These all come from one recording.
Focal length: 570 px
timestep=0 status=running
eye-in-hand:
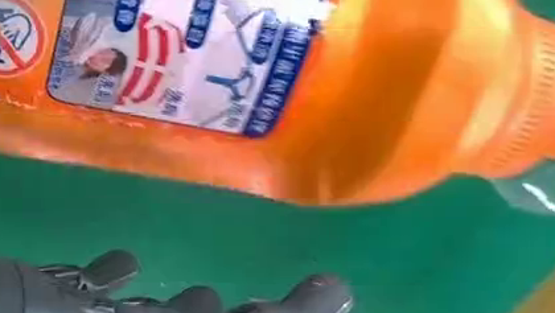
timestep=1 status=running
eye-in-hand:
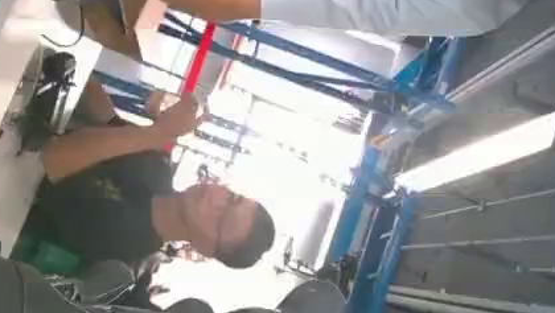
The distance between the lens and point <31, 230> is 134cm.
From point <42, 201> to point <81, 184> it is 10cm.
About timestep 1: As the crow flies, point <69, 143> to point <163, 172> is 29cm.
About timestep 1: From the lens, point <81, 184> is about 131cm away.
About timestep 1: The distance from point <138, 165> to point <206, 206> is 21cm.
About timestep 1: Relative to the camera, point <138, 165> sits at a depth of 138cm.
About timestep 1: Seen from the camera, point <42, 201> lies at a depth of 131cm.
